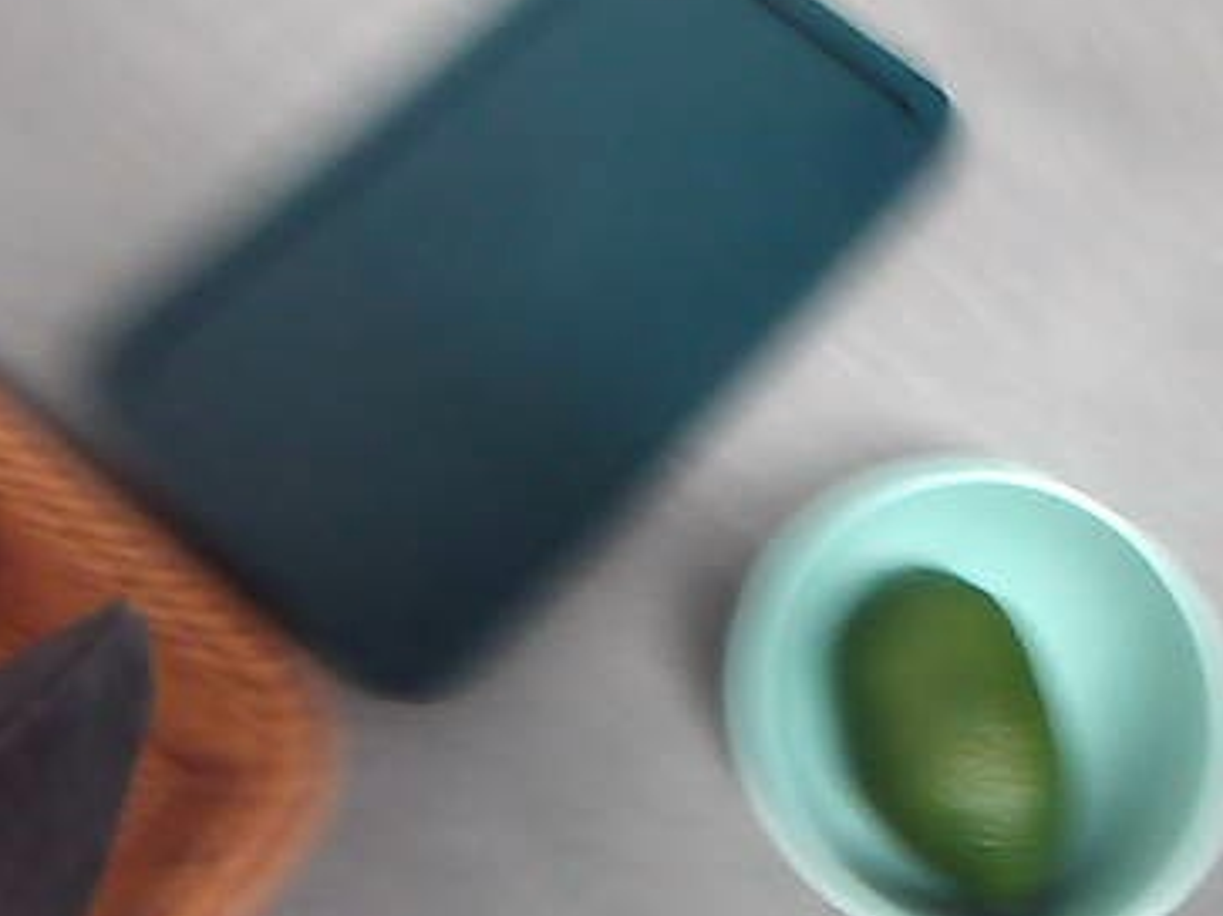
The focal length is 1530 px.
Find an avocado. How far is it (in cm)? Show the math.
Location: (951, 749)
Edge pixels: (860, 777), (1044, 711)
Span in the image = √((1044 − 860)² + (777 − 711)²) = 195 px
True span ≈ 5.0 cm
Depth = focal length × true span ÷ span in the image = 1530 × 5.0 ÷ 195 = 39.2 cm
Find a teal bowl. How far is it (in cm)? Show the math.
Location: (1133, 655)
Edge pixels: (812, 886), (1153, 546)
Span in the image = √((1153 − 812)² + (886 − 546)²) = 482 px
True span ≈ 12.2 cm
Depth = focal length × true span ÷ span in the image = 1530 × 12.2 ÷ 482 = 38.7 cm
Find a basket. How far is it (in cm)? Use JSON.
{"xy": [234, 782], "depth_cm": 41.1}
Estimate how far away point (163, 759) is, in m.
0.43
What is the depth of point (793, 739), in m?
0.40
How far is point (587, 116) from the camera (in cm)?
52.6
